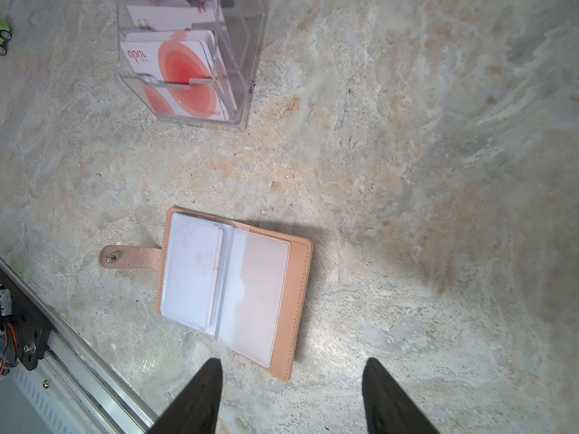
Q1. Would you say the card holder located at (261,286) is left or right of the gripper?
a. left b. right
A1. a

Q2. How far back from the lens is the card holder located at (261,286)?
a. 368mm b. 197mm c. 106mm
A2. b

